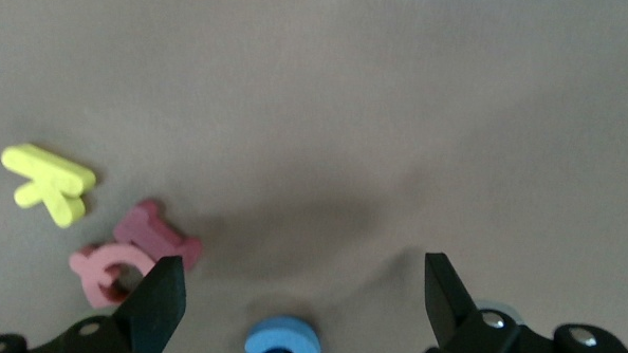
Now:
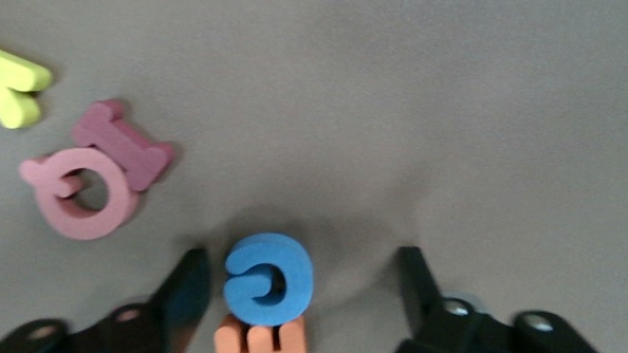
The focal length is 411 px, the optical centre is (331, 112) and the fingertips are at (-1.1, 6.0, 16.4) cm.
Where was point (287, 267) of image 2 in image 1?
[298, 351]
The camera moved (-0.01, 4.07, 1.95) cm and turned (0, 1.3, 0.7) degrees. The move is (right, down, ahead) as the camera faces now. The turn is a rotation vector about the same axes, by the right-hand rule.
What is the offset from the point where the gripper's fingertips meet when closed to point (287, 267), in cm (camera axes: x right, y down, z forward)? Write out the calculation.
In image 1: (298, 351)
Lens distortion: small
With the camera's turn undone = (298, 351) rotated by (0, -1.3, -0.7) degrees = (292, 352)
Parallax in y = 352 - 267 = 85 px
Pixels from centre = 352 - 112 = 240 px
Depth = (focal length · move down - pixels from centre · move ahead) / parallax = (411 · 4.07 - 240 · 1.95) / 85 = (1672.77 - 468) / 85 = 1204.77 / 85 = 14.2 cm
Right of the camera = (x - centre x) · depth / focal length = (287 - 331) · 14.2 / 411 = -1.5 cm
Down from the camera = (y - centre y) · depth / focal length = (267 - 112) · 14.2 / 411 = 5.4 cm
Offset = (right, down, depth) - fingertips = (-1.5, 5.4, 14.2) - (-1.1, 6.0, 16.4) = (-0.4, -0.6, -2.2) cm
Would the fingertips close on that exact spot? yes
